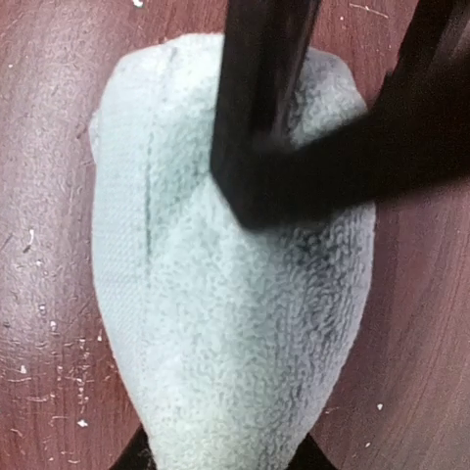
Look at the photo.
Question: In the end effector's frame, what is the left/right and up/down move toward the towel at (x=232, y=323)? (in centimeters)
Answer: right 0.1; up 5.3

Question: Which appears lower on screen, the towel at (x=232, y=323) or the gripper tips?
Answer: the gripper tips

